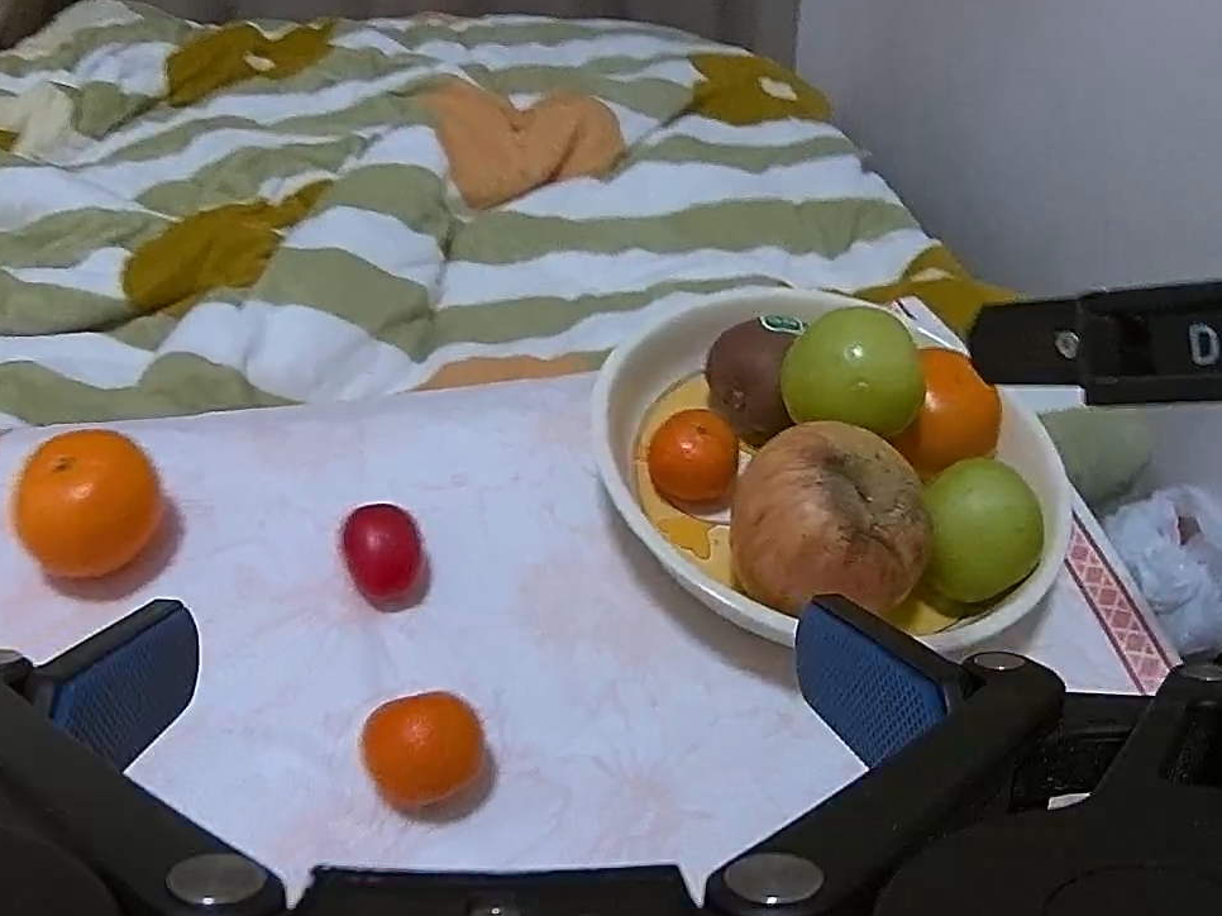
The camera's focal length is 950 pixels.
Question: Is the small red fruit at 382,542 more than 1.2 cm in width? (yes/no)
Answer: Yes.

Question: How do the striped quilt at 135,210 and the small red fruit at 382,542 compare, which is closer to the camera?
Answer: That would be the small red fruit.

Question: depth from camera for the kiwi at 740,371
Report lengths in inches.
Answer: 14.8 in or so.

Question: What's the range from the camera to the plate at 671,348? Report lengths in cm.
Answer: 40.6 cm.

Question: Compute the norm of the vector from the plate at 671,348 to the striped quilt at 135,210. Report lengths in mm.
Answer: Estimated: 611 mm.

